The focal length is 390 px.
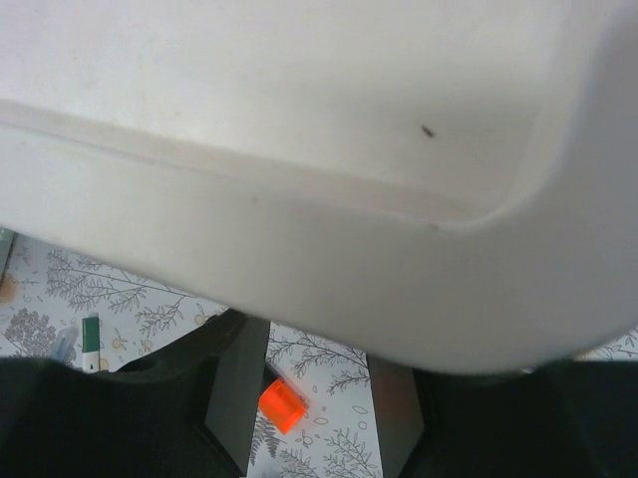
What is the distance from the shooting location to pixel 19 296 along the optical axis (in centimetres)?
38.4

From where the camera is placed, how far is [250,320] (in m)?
0.11

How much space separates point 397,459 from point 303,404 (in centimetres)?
22.4

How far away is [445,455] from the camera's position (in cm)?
6.1

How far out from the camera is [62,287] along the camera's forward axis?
0.37 m

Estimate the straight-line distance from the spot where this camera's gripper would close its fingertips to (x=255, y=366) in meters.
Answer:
0.04

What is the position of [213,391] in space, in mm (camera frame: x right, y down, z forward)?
(-20, 28, 73)

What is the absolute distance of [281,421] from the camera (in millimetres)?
287

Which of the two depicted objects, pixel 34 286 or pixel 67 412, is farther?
pixel 34 286

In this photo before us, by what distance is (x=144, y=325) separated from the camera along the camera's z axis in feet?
1.12

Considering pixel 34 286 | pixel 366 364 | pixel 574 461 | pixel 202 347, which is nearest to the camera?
pixel 574 461

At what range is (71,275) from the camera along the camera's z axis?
367mm

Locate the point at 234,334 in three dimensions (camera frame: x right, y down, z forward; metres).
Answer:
(-0.020, 0.022, 0.094)

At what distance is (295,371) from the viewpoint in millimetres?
303

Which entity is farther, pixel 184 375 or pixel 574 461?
pixel 184 375

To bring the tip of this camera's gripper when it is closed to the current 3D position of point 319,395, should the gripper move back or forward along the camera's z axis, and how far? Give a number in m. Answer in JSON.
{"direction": "forward", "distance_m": 0.148}

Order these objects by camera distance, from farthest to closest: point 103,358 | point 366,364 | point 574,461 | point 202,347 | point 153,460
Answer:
point 103,358, point 366,364, point 202,347, point 153,460, point 574,461

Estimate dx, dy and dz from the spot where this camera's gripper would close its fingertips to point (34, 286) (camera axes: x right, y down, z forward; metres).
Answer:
(-0.278, 0.023, 0.230)

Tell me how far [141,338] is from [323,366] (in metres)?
0.17

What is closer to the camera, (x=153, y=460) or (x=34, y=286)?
(x=153, y=460)

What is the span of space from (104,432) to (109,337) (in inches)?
14.04

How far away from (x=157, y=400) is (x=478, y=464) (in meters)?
0.04

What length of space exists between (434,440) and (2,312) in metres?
0.47

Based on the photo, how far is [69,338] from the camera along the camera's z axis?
0.36 m

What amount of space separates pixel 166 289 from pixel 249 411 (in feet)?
0.84

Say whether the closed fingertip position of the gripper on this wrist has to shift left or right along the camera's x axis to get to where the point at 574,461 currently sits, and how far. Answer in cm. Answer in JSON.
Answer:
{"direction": "right", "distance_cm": 2.2}

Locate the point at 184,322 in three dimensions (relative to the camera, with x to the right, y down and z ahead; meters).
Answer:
(-0.114, 0.067, 0.332)
